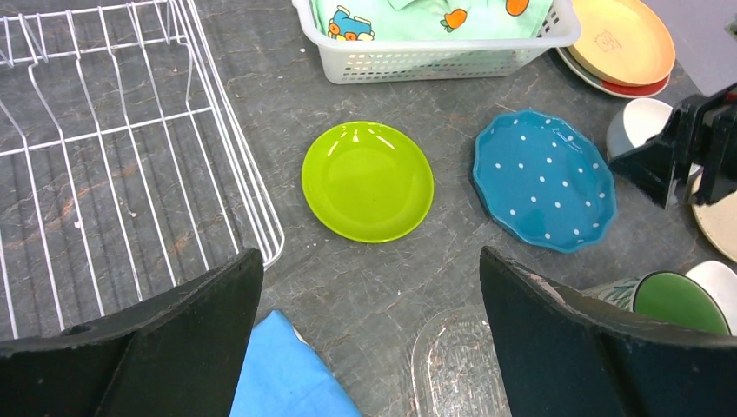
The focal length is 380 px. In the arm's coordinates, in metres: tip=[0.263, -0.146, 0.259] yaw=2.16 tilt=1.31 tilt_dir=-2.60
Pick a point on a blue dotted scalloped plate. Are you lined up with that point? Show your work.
Blue dotted scalloped plate: at (543, 180)
Where the gripper would land if lowered vertically: (325, 330)
Error right in the picture ≈ 0.270 m
Error up in the picture ≈ 0.188 m
Picture right, in the arm's axes = (cos(yaw), sin(yaw)) = (cos(2.16), sin(2.16)) = (-0.556, 0.831)
Picture up, in the arm's axes = (-sin(yaw), cos(yaw)) = (-0.831, -0.556)
Move = error right × picture right + error up × picture up = 0.270 × (-0.556, 0.831) + 0.188 × (-0.831, -0.556) = (-0.306, 0.120) m
Target = tip + move = (0.263, -0.146) + (-0.306, 0.120) = (-0.043, -0.026) m
Distance to move = √((-0.306)² + 0.120²) = 0.329 m
Lined up (within 0.02 m)? 0.329 ≥ 0.02, so no
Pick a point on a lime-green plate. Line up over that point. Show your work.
Lime-green plate: at (367, 173)
Where the gripper would land if lowered vertically: (325, 330)
Error right in the picture ≈ 0.040 m
Error up in the picture ≈ 0.174 m
Picture right, in the arm's axes = (cos(yaw), sin(yaw)) = (cos(2.16), sin(2.16)) = (-0.556, 0.831)
Picture up, in the arm's axes = (-sin(yaw), cos(yaw)) = (-0.831, -0.556)
Move = error right × picture right + error up × picture up = 0.040 × (-0.556, 0.831) + 0.174 × (-0.831, -0.556) = (-0.167, -0.064) m
Target = tip + move = (0.263, -0.146) + (-0.167, -0.064) = (0.096, -0.210) m
Distance to move = √((-0.167)² + (-0.064)²) = 0.179 m
Lined up before moving (within 0.02 m)? 0.179 ≥ 0.02, so no
